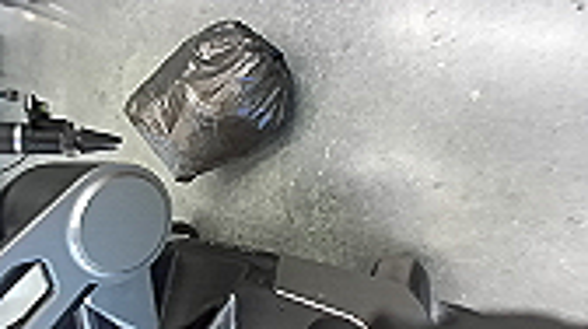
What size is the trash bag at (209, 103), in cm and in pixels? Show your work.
Real size ~ 31.4 cm
Endpoints: (155, 146), (277, 52)
Size in pixels = sqrt((277 - 155)**2 + (146 - 52)**2) = 154 px
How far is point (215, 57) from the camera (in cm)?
58.0
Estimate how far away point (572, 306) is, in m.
0.454
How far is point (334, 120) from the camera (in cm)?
66.4
